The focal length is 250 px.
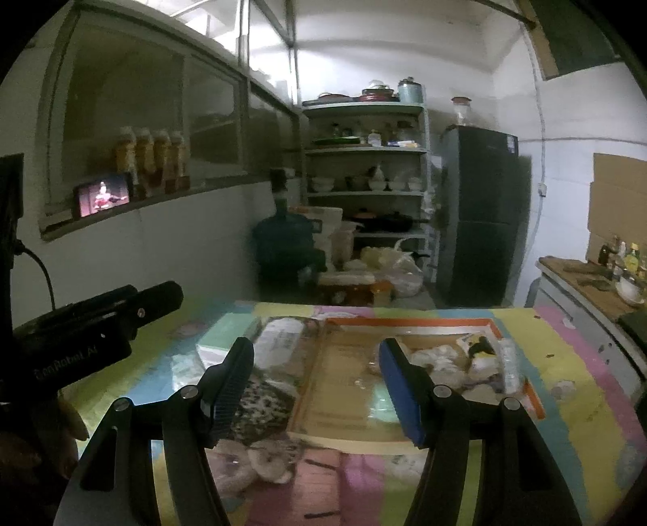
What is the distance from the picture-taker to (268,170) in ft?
4.737

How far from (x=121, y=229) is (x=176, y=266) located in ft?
0.691

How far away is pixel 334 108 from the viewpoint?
64.86 inches

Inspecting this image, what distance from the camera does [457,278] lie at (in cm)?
178.0

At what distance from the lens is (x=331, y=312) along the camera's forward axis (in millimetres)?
499

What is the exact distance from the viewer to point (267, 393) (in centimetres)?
25.3

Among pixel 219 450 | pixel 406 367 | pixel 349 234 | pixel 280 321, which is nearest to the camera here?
pixel 406 367

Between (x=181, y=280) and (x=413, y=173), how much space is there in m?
1.917

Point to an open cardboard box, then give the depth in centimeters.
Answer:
[348,388], 30.4 centimeters

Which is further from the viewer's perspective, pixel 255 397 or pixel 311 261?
pixel 311 261

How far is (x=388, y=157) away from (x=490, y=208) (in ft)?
3.138

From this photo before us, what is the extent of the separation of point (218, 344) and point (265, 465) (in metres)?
0.173

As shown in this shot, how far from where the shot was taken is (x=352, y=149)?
67.49 inches

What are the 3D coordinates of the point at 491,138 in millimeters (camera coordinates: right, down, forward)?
(1244, -991, 1265)

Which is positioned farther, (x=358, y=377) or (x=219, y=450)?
(x=358, y=377)

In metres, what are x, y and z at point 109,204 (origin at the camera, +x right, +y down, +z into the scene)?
(-0.429, -0.148, 0.362)

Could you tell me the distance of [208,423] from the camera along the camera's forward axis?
0.209ft

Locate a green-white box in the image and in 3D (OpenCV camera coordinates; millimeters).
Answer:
[227,332], at (-128, 79, 330)

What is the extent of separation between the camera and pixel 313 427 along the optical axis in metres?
0.249
